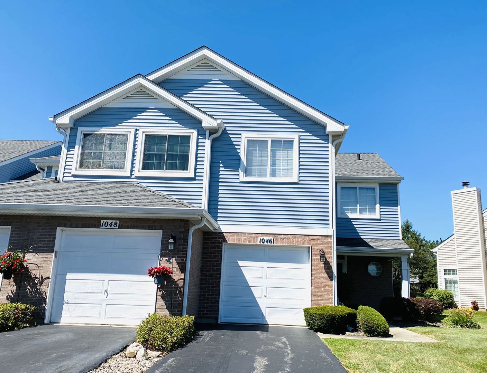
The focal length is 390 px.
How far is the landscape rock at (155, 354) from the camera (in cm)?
746.5
